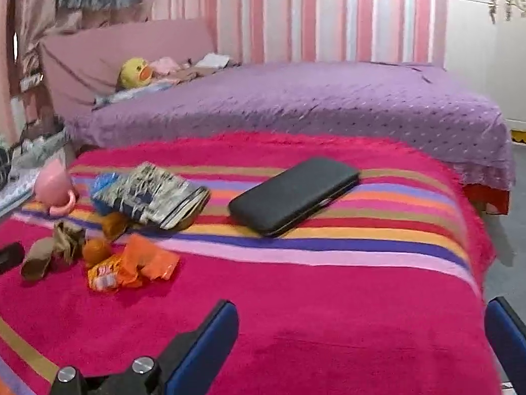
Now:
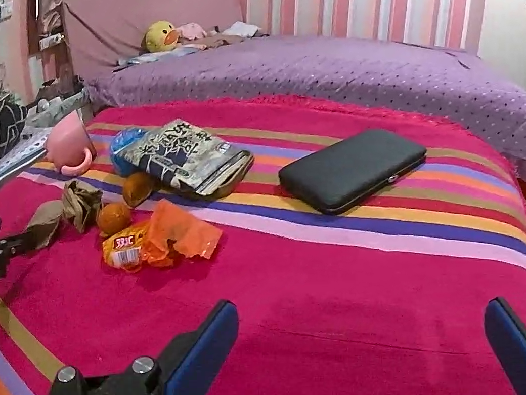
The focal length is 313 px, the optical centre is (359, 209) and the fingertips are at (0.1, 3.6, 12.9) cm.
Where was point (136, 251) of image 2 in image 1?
[114, 276]
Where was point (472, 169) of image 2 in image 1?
[405, 186]
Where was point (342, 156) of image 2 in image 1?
[281, 186]
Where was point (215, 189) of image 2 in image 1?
[177, 223]
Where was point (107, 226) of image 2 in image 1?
[90, 257]
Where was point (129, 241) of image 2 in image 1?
[108, 269]
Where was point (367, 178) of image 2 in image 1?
[301, 203]
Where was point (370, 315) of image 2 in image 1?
[299, 321]
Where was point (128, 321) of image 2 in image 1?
[110, 331]
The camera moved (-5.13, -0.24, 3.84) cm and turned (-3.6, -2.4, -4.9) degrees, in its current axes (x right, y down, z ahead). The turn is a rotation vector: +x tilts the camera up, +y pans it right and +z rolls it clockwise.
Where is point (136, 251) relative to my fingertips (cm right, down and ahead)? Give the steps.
In image 1: (114, 276)
Lens distortion: too large to triangulate
Estimated depth ≈ 18.5 cm
Right of the camera ≈ -16.4 cm
Down from the camera ≈ 3.0 cm
Offset = (right, down, depth) - fingertips = (-16.4, 3.0, 18.5) - (0.1, 3.6, 12.9) = (-16.5, -0.6, 5.6) cm
Would closing now pinch that exact spot? no
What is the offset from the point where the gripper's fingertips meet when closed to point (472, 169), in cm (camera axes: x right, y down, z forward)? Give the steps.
In image 1: (405, 186)
Lens distortion: too large to triangulate
Estimated depth ≈ 33.1 cm
Right of the camera ≈ 12.5 cm
Down from the camera ≈ -4.5 cm
Offset = (right, down, depth) - fingertips = (12.5, -4.5, 33.1) - (0.1, 3.6, 12.9) = (12.4, -8.1, 20.2) cm
Would closing now pinch that exact spot? no
